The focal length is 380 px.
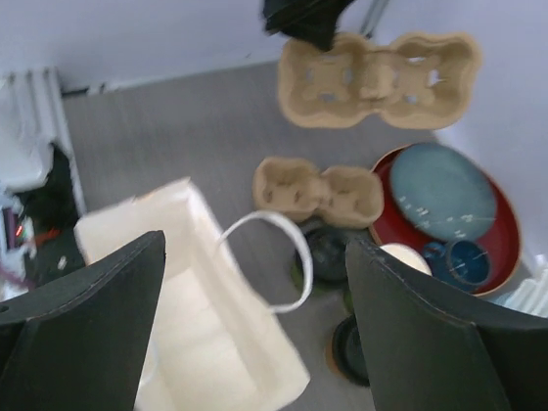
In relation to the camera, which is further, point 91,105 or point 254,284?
point 91,105

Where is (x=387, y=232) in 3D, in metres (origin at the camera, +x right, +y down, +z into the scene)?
(0.198, 0.047, 0.681)

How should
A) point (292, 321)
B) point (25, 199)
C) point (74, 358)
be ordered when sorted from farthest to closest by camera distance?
point (292, 321) > point (25, 199) > point (74, 358)

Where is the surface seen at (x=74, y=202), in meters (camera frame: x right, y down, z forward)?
(-0.303, -0.005, 0.570)

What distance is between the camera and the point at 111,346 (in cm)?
9.6

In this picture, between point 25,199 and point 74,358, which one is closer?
point 74,358

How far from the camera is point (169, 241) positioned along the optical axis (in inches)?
17.38

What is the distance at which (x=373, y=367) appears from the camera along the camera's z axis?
0.117 metres

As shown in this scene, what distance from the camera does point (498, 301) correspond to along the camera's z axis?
0.523 m

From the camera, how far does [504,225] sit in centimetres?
72.5

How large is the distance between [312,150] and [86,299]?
0.685 metres

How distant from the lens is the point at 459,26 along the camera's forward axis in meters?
0.744

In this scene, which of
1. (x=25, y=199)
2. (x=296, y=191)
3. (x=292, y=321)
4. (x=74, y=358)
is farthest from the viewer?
(x=296, y=191)

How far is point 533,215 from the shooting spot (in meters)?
0.712

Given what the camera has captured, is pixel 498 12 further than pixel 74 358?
Yes

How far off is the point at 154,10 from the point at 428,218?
63.5 centimetres

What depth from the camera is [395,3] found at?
871 mm

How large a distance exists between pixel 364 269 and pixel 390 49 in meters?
0.342

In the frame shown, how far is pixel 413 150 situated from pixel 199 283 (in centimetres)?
47.8

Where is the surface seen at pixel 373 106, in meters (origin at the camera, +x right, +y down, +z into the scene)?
(0.108, -0.108, 0.418)

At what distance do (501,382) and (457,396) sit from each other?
13 millimetres

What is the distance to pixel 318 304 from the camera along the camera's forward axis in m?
0.610

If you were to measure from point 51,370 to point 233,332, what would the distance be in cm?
52.0
